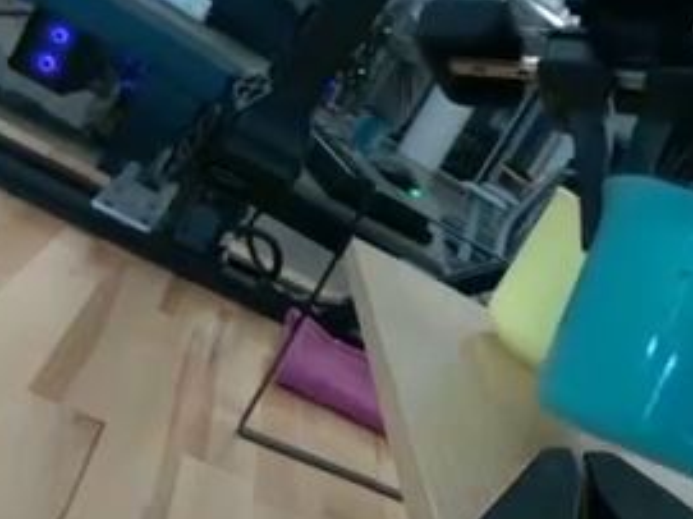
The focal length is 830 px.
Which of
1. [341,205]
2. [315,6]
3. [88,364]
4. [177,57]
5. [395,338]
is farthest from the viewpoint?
[341,205]

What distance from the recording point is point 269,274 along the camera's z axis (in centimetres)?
80.1

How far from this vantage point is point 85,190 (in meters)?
0.770

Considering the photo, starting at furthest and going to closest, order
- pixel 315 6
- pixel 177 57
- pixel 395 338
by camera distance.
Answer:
pixel 177 57, pixel 315 6, pixel 395 338

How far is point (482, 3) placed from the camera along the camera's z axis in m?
0.381

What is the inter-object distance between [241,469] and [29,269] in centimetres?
21.8

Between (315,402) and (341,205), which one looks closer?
(315,402)

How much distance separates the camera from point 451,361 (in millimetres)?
375

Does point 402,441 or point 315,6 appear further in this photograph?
point 315,6

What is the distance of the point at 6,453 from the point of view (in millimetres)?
412

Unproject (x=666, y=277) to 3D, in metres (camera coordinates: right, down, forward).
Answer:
(0.113, 0.006, 0.281)

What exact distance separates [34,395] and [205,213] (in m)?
0.303

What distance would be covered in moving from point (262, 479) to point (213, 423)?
2.20 inches

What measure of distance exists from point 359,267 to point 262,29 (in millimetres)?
714

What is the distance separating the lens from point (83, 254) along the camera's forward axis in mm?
684

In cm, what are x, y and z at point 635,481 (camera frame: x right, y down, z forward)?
(3.2, 2.5, 8.7)

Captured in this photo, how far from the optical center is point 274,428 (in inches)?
22.42

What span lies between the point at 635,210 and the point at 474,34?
12.6cm

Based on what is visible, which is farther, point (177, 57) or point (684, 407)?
point (177, 57)

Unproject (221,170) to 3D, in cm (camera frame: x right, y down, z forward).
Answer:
(-9.9, -7.2, 72.8)

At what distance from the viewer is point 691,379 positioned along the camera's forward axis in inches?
10.82

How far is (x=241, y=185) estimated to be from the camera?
0.740m

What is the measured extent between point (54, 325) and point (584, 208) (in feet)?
1.161
